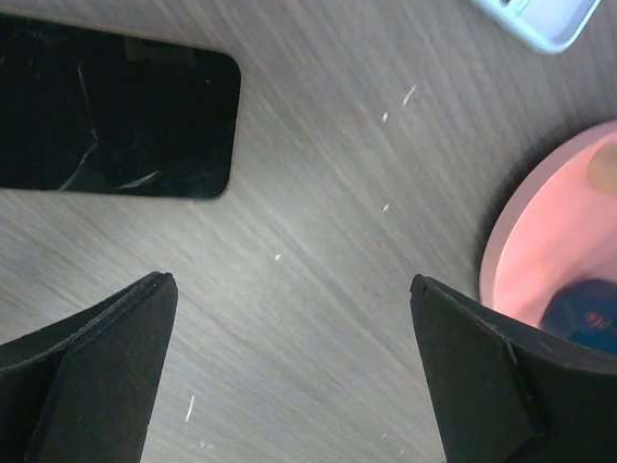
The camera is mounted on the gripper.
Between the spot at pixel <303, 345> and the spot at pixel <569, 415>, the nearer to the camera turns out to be the spot at pixel <569, 415>.
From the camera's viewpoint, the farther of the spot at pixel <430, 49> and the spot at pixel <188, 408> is the spot at pixel <188, 408>.
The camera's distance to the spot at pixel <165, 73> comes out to 0.193m.
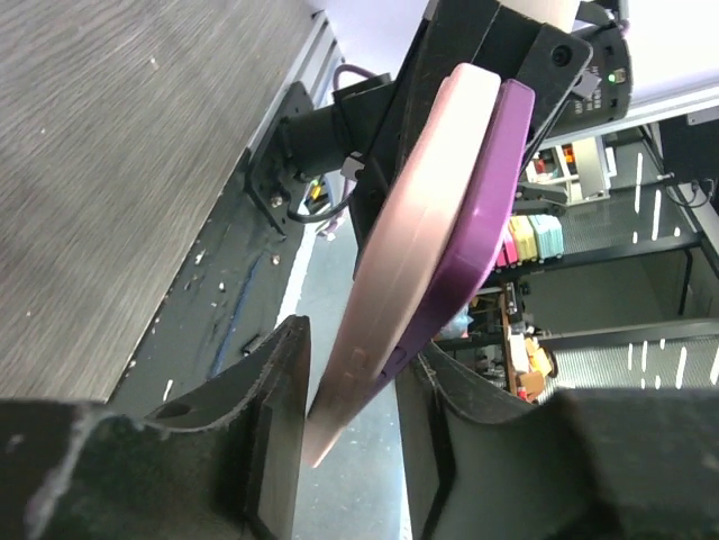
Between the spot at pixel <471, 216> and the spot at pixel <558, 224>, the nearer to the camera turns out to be the spot at pixel <471, 216>.
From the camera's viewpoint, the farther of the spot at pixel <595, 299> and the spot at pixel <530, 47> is the spot at pixel <595, 299>.
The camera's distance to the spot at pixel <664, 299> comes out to 4.220m.
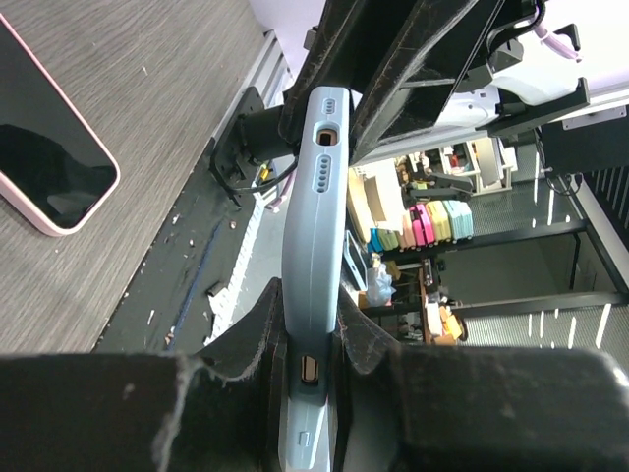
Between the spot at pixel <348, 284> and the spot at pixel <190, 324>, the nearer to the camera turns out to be the spot at pixel <190, 324>.
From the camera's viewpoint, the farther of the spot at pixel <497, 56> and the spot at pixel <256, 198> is the spot at pixel <256, 198>.
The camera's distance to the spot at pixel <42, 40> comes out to 0.255m.
